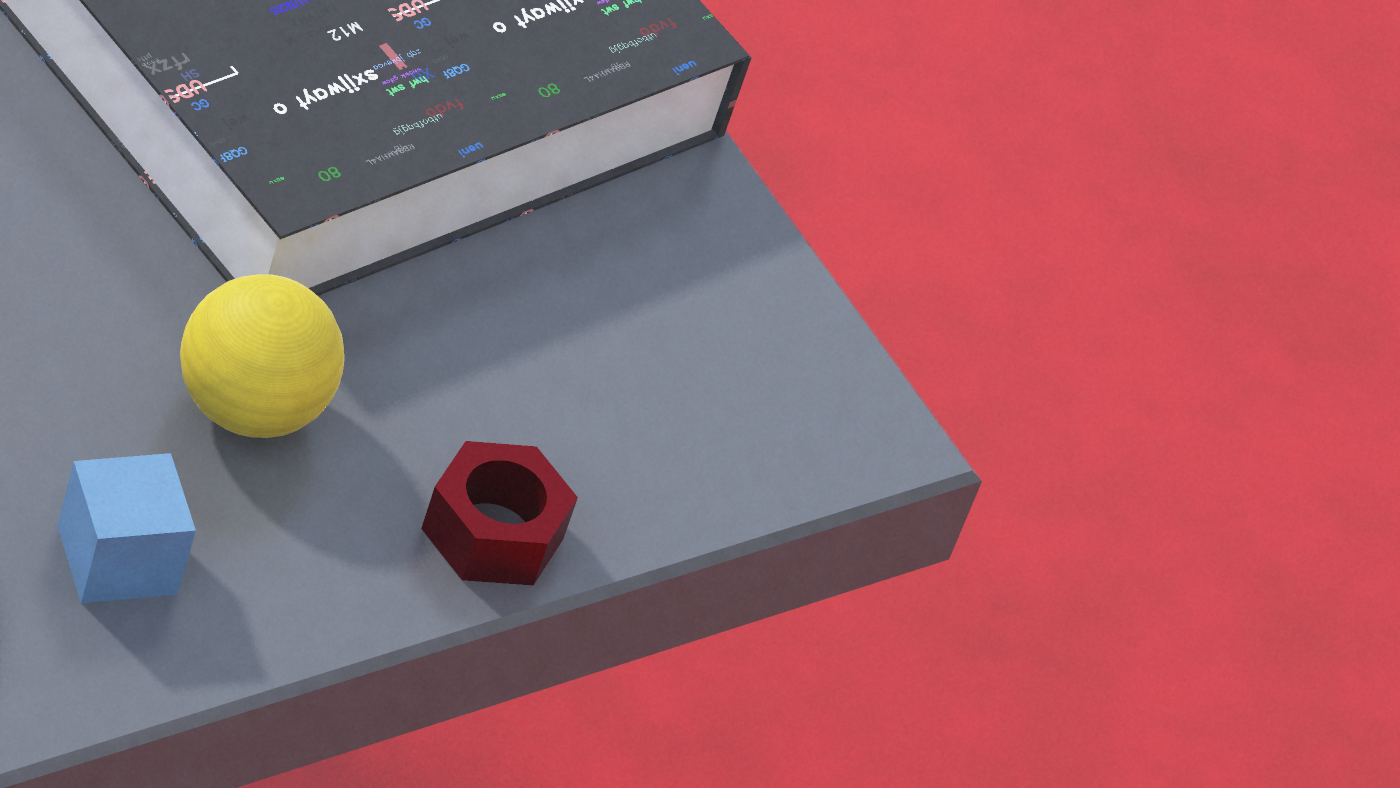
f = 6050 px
Query: I want to know how far the ball @ (262, 356) is from the camera. I need it in meters. Leave out the unit.
Result: 1.20
Query: Which is more close to camera, the cube @ (126, 528) or pixel (1275, 166)?
Result: cube @ (126, 528)
Query: For my depth test, please say which of pixel (514, 123) and pixel (1027, 154) is the farther object.
Result: pixel (1027, 154)
